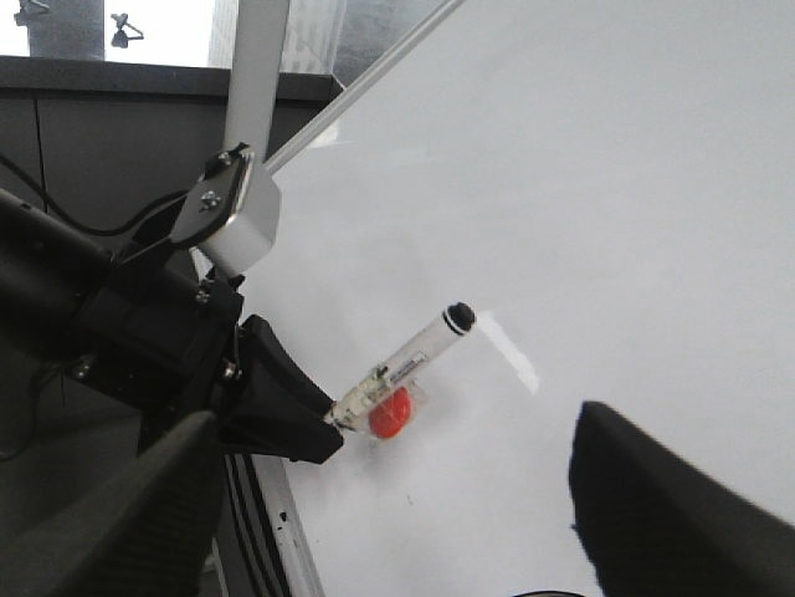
- gripper tip distance to the marker at column 404, row 366: 6.8 inches
